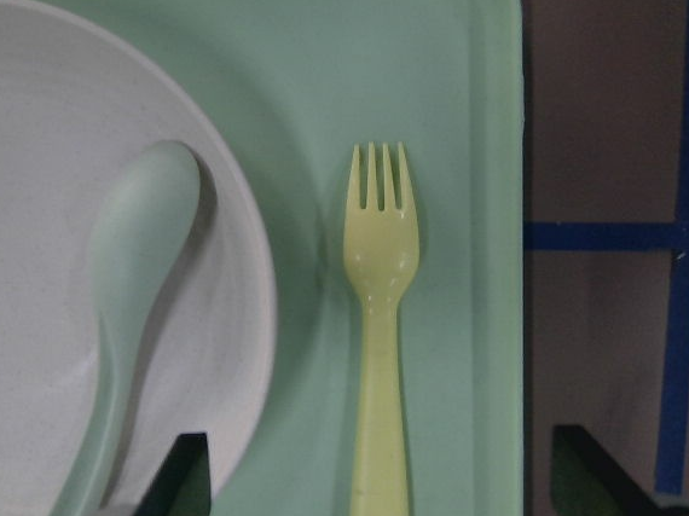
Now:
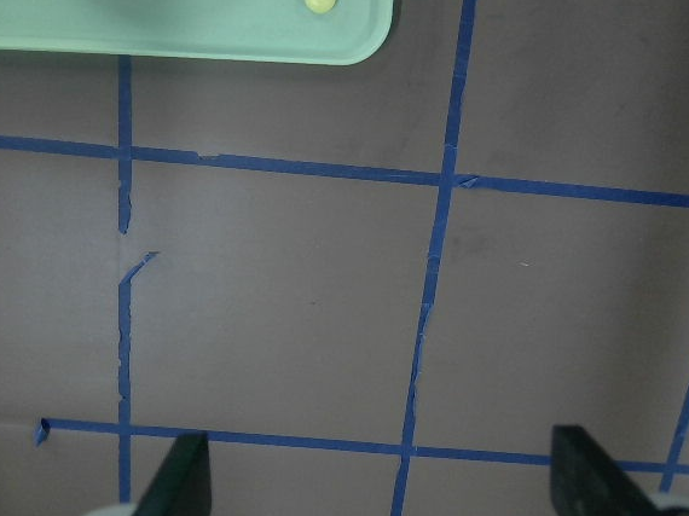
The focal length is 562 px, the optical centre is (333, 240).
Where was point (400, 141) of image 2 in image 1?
out of view
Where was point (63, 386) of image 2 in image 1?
out of view
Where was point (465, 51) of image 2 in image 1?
out of view
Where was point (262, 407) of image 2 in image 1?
out of view
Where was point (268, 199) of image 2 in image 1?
out of view
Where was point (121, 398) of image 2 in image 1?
out of view
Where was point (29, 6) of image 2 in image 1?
out of view
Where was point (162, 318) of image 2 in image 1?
out of view
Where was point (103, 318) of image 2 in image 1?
out of view
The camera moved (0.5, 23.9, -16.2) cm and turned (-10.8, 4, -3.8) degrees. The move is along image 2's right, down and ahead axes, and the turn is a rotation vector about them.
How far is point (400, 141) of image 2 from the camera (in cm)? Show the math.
Match in image 1: out of view, so can't triangulate
Depth ≈ 41.7 cm
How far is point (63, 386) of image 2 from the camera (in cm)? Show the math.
Match in image 1: out of view, so can't triangulate
Depth ≈ 46.8 cm
